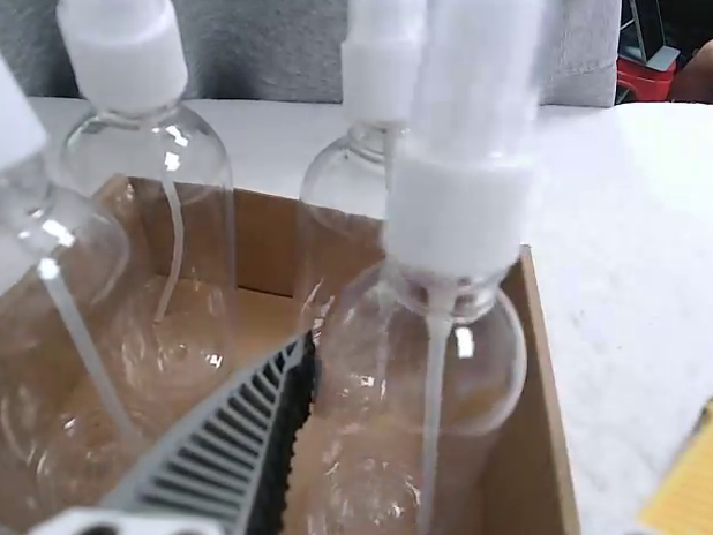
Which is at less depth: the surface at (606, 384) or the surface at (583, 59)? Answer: the surface at (606, 384)
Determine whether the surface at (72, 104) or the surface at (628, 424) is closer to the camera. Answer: the surface at (628, 424)
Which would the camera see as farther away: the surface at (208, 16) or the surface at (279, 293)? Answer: the surface at (208, 16)
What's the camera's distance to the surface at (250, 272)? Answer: about 24.6 cm
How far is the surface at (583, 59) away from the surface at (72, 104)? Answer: about 36.5 cm
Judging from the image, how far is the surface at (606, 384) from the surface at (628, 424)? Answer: about 2.0 cm
